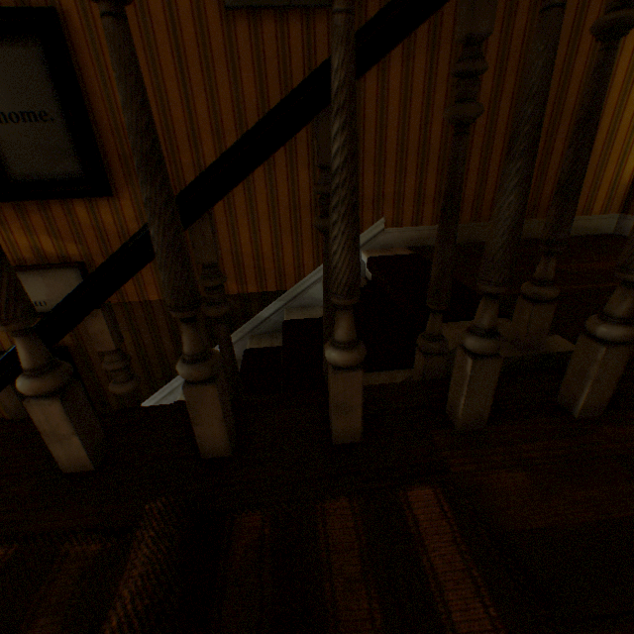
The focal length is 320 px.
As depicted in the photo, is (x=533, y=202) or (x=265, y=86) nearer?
(x=265, y=86)

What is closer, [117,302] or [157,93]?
[157,93]

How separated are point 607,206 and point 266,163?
9.21 ft

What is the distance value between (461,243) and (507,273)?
2193mm

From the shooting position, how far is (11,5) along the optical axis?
70.7 inches

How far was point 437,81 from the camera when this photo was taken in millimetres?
2145

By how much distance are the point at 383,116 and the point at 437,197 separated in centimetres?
72

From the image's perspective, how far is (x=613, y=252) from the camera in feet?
7.38

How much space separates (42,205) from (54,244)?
0.27m

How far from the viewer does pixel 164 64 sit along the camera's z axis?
6.47ft

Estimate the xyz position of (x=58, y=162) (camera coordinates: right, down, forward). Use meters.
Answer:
(-1.73, -1.03, 2.13)

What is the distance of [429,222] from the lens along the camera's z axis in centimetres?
256

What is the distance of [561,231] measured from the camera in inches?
35.8

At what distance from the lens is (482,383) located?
0.79 m

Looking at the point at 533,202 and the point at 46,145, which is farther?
the point at 533,202

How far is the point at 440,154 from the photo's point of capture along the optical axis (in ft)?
7.68

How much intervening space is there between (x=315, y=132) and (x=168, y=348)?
256cm

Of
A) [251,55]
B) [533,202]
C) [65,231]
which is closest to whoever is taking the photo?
[251,55]

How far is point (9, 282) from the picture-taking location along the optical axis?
61 centimetres

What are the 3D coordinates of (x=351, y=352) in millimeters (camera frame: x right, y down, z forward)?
(77, 80, 717)

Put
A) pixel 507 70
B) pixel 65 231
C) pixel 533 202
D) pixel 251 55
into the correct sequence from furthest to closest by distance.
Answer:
1. pixel 533 202
2. pixel 65 231
3. pixel 507 70
4. pixel 251 55

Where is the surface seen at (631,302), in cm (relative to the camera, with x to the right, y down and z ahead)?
(74, -3, 75)

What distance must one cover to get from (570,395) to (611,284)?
1274 mm
